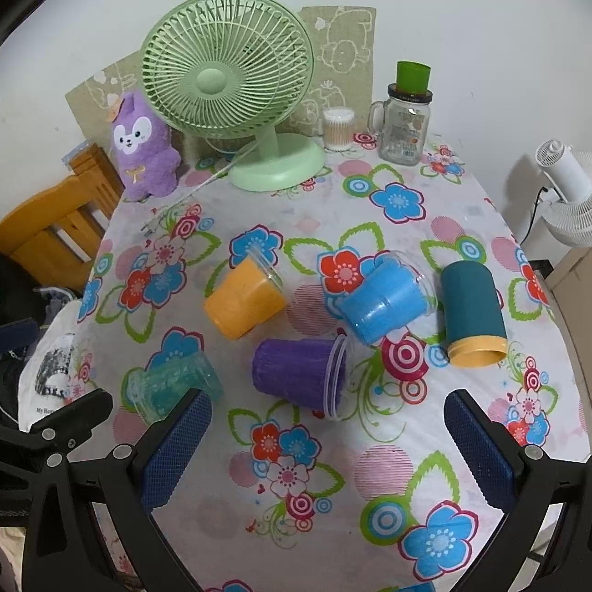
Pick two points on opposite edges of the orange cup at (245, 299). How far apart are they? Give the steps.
Real span ≈ 6.2 cm
Edges: (229, 273), (261, 323)
Span in pixels = √((261 − 229)² + (323 − 273)²) = 59 px
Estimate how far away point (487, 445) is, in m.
0.073
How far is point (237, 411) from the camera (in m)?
0.271
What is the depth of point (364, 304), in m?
0.259
